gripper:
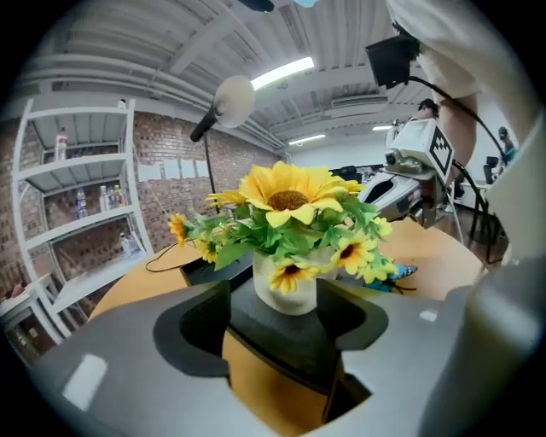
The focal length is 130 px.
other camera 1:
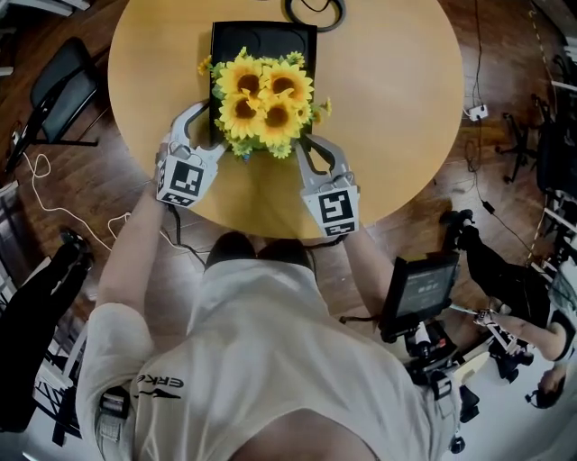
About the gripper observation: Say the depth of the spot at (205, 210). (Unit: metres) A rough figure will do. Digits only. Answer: 2.1
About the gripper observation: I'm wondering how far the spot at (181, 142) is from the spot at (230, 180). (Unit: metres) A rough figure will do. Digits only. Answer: 1.3
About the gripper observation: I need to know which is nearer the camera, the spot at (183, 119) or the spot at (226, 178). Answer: spot at (183, 119)
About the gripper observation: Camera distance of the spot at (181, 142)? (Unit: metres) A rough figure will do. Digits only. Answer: 1.6
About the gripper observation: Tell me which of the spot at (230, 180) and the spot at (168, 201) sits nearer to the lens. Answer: spot at (168, 201)
